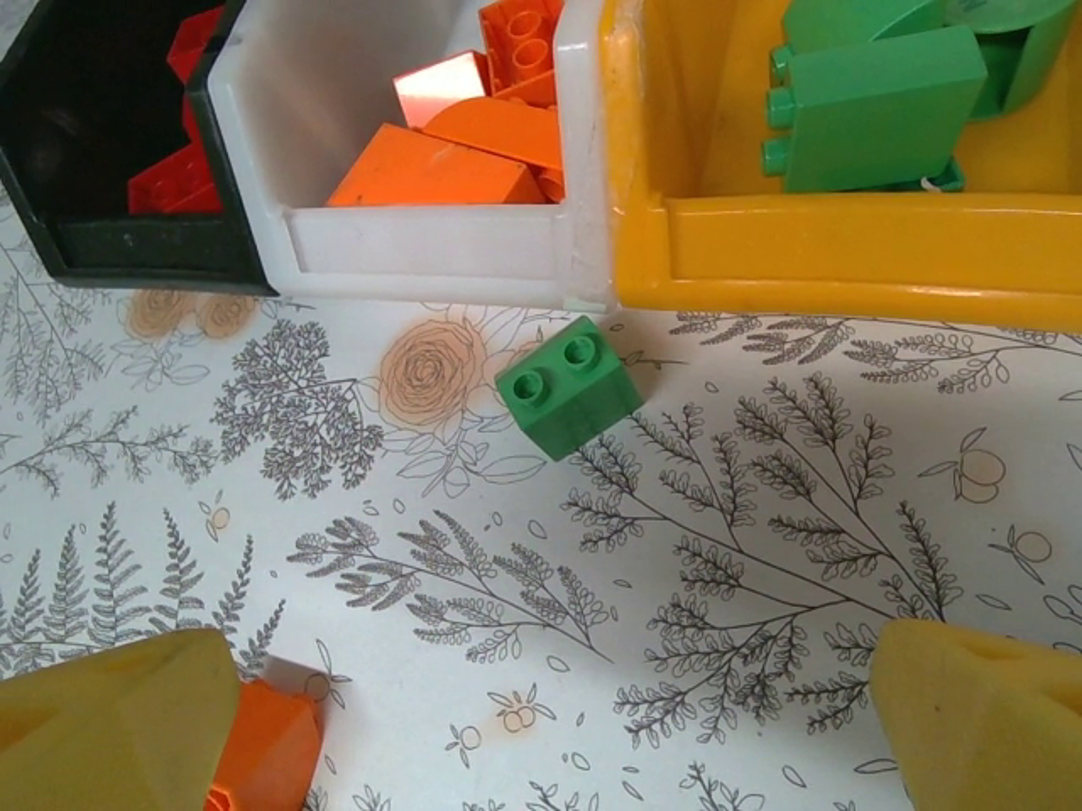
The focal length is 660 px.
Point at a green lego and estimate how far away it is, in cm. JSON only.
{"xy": [568, 389], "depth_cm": 17.2}
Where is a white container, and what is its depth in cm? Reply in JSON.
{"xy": [301, 76], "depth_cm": 21.0}
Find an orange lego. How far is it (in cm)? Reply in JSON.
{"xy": [408, 168], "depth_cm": 21.4}
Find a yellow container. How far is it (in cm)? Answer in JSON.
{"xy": [707, 232], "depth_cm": 15.9}
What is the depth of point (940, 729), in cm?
7.9
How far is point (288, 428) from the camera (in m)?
0.237
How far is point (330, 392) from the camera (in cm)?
23.6
